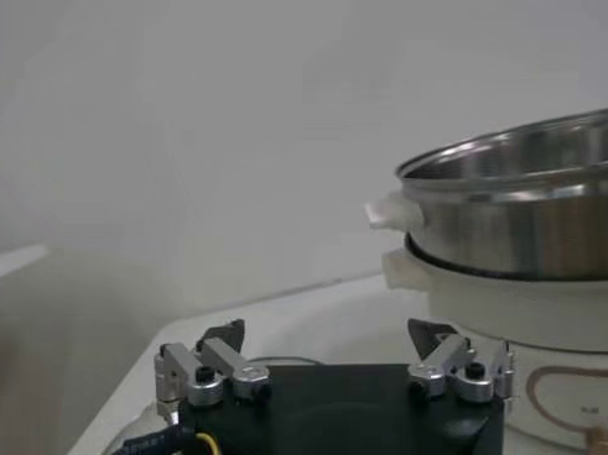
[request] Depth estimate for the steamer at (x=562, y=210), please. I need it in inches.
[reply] 9.6 in
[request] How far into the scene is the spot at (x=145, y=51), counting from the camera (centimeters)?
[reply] 64.9 cm
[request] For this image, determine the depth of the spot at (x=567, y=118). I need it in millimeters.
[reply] 460 mm
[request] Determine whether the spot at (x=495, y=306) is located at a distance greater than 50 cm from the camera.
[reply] no
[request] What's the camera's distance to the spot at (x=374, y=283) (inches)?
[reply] 27.3 in
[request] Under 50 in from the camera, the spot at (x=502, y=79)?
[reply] yes
